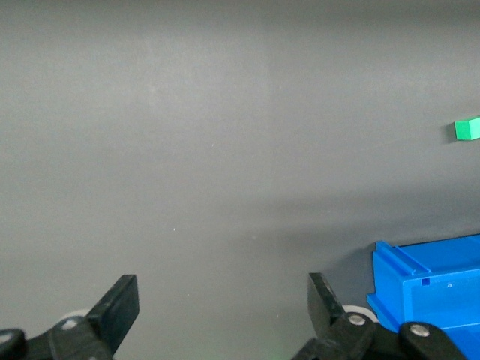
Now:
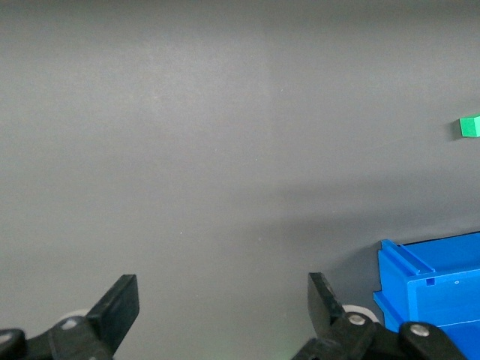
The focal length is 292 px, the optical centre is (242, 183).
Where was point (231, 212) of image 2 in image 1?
[226, 209]
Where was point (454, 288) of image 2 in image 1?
[448, 290]
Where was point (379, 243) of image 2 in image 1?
[374, 244]
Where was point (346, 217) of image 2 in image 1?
[342, 217]
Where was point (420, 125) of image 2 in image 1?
[416, 127]
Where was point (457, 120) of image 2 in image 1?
[453, 123]
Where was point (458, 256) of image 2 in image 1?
[453, 257]
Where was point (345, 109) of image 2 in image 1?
[343, 108]
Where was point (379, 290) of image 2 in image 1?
[373, 292]
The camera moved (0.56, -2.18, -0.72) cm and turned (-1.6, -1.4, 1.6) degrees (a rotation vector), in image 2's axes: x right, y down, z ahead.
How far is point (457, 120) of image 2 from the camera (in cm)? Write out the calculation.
In image 1: (453, 123)
Lens distortion: small
Without the rotation = (453, 123) rotated by (1.6, 1.4, -1.6) degrees = (464, 107)
Parallax in y = 107 - 120 = -13 px
Pixels from centre = 107 - 183 = -76 px
Depth = (focal length · move down - pixels from centre · move ahead) / parallax = (292 · (-2.18) - (-76) · (-0.72)) / (-13) = (-636.56 - 54.72) / (-13) = -691.28 / (-13) = 53.2 cm
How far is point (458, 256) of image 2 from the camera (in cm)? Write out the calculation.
In image 1: (453, 257)
Lens distortion: small
Without the rotation = (453, 257) rotated by (1.6, 1.4, -1.6) degrees = (465, 244)
Parallax in y = 244 - 256 = -12 px
Pixels from centre = 244 - 183 = 61 px
Depth = (focal length · move down - pixels from centre · move ahead) / parallax = (292 · (-2.18) - 61 · (-0.72)) / (-12) = (-636.56 - (-43.92)) / (-12) = -592.64 / (-12) = 49.4 cm
